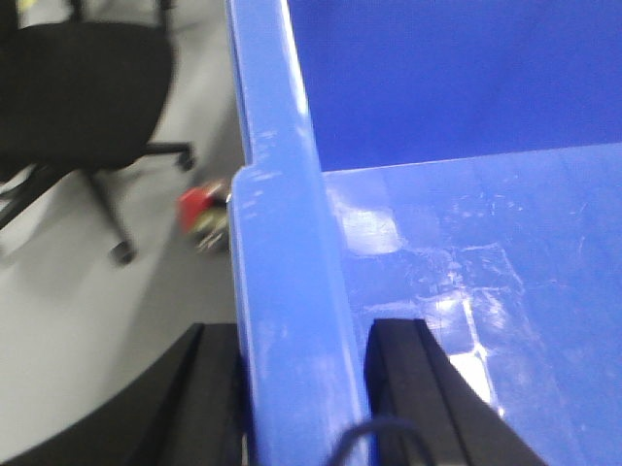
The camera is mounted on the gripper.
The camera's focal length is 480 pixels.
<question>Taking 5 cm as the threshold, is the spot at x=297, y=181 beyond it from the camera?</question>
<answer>yes</answer>
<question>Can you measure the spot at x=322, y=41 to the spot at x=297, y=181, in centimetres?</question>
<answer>Just about 14.7 cm.</answer>
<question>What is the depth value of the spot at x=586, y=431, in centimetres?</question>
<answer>It's 25.5 cm away.</answer>
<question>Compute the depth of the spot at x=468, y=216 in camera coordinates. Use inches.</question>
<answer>Approximately 12.0 in.</answer>
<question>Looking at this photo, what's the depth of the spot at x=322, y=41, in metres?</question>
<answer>Around 0.227 m.</answer>
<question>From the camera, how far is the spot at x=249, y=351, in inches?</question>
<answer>3.9 in or so.</answer>
